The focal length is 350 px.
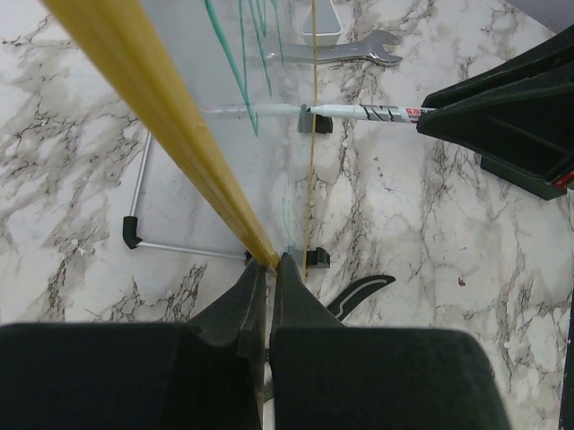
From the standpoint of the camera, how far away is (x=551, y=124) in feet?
0.61

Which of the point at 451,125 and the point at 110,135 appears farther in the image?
the point at 110,135

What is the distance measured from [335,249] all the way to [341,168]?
8.5cm

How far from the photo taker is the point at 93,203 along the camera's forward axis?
287 mm

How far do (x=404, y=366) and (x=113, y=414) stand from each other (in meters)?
0.03

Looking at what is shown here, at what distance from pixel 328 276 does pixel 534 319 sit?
23.6 cm

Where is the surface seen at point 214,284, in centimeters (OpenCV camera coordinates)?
(-6.3, 5.4, 29.4)

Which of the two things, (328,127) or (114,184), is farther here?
(328,127)

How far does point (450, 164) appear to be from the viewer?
40.1 centimetres

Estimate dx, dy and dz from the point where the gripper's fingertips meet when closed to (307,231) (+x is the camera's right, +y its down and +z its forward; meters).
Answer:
(0.023, -0.007, 0.180)

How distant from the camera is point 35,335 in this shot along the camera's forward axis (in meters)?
0.03

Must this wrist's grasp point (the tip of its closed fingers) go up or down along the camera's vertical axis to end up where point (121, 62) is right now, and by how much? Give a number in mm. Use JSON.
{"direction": "up", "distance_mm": 42}

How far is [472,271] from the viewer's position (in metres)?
0.37

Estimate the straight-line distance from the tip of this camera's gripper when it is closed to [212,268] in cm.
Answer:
16.1

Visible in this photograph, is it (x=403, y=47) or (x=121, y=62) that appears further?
(x=403, y=47)

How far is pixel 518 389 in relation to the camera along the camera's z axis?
1.121 feet

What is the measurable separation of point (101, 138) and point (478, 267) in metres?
0.39

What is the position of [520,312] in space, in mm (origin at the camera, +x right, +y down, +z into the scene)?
(244, 98, 368)

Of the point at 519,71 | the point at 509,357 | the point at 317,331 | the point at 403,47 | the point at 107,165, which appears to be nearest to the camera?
the point at 317,331

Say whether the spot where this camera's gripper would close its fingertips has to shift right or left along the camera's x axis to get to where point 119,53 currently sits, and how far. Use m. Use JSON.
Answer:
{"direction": "left", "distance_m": 0.018}

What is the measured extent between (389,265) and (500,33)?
403 millimetres

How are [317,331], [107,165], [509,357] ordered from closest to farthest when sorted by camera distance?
1. [317,331]
2. [107,165]
3. [509,357]

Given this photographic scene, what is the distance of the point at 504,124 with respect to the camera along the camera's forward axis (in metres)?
0.20

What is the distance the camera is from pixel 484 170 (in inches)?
16.24

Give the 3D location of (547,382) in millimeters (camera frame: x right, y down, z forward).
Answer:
(261, 166, 352)

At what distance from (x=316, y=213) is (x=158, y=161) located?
15.1cm

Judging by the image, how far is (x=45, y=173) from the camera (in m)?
0.28
